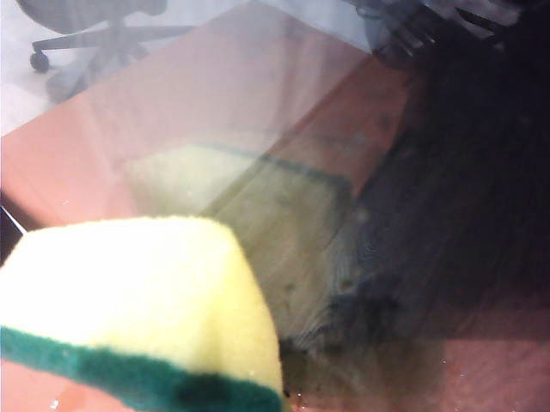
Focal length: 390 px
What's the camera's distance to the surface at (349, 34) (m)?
around 0.592 m
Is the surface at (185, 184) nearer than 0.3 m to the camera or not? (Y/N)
N
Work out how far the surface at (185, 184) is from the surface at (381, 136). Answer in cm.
around 24.0 cm
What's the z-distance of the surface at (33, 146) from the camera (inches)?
around 16.0 in
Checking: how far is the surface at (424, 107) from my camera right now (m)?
around 0.508 m
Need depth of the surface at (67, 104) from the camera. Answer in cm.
around 44.4 cm
